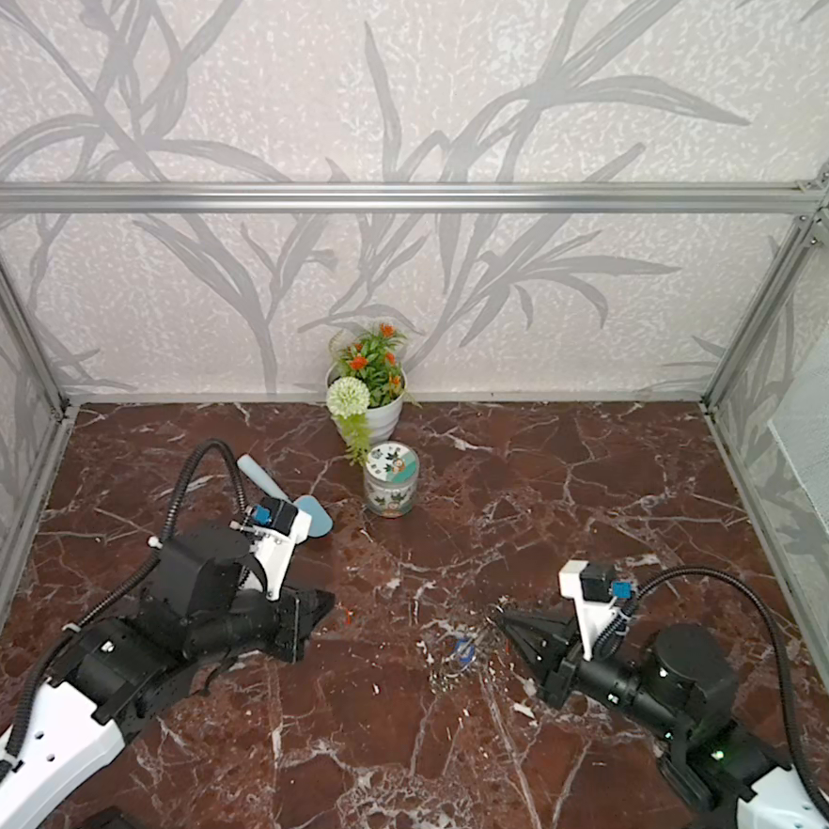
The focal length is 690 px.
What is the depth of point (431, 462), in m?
1.158
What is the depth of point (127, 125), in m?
0.916
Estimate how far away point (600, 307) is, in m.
1.149
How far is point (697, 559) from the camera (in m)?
1.035
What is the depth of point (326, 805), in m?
0.813
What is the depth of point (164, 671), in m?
0.522
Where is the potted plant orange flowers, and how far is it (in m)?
(367, 383), 1.065 m
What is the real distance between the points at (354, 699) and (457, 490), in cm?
38.2
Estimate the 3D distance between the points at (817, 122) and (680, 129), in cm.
17.7
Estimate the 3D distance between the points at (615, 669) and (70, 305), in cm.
96.3
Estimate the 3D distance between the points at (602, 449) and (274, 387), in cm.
58.9
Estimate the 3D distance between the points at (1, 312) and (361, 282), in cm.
56.9
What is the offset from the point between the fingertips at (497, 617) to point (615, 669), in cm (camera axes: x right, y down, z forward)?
9.9, 3.2, -8.1
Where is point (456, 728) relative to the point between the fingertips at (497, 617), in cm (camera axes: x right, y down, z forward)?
-3.0, 16.4, 10.9
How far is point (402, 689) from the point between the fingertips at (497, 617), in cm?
21.2
